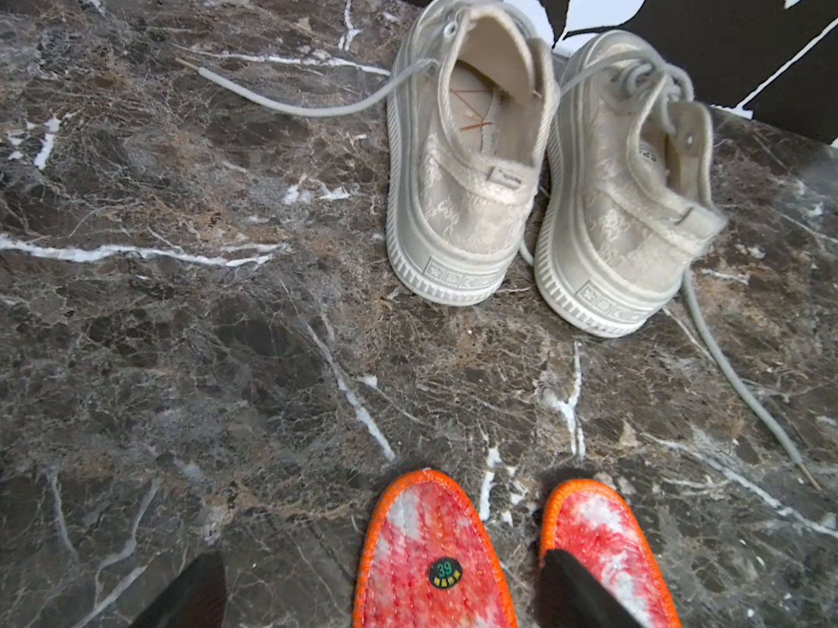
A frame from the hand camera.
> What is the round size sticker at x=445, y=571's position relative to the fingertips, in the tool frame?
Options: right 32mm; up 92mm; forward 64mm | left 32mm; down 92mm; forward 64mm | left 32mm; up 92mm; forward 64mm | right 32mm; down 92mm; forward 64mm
right 32mm; down 92mm; forward 64mm
